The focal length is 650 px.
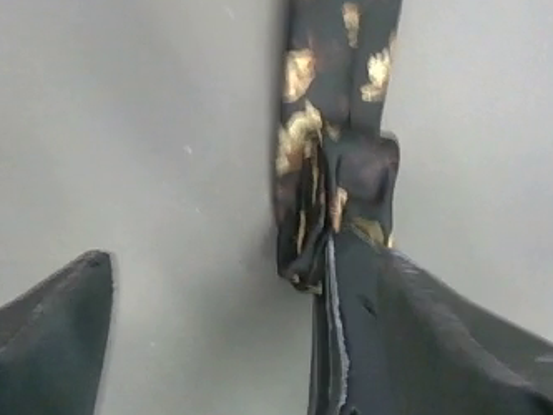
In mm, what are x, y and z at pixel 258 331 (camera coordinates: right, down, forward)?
(-9, 56, 297)

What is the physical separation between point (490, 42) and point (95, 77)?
0.18 metres

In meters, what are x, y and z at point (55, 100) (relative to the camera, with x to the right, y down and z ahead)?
(-0.088, -0.043, 0.251)

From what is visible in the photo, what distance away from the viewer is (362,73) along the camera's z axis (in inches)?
11.29

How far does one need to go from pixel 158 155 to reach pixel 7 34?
7.6cm

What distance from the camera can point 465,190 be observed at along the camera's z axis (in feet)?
1.05

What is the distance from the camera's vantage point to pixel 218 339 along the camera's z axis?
292 millimetres

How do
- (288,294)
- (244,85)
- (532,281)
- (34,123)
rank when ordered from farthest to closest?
1. (532,281)
2. (288,294)
3. (244,85)
4. (34,123)

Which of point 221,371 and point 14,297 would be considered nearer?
point 14,297

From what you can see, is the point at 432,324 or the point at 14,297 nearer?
the point at 432,324

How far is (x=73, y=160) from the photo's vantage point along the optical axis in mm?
257

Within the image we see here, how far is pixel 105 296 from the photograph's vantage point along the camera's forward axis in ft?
0.47

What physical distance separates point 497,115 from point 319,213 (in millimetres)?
109

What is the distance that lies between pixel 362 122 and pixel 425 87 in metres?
0.04

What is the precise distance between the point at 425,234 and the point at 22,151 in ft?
0.61

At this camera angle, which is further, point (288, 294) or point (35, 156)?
point (288, 294)

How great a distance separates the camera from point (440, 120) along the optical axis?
0.31 meters

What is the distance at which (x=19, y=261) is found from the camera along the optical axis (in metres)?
0.26

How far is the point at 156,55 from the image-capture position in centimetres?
26.1

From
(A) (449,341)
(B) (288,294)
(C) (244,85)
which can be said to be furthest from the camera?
(B) (288,294)

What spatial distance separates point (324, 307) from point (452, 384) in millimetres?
174

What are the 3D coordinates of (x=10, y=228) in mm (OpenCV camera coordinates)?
(-107, 8, 254)

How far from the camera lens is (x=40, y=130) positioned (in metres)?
0.25
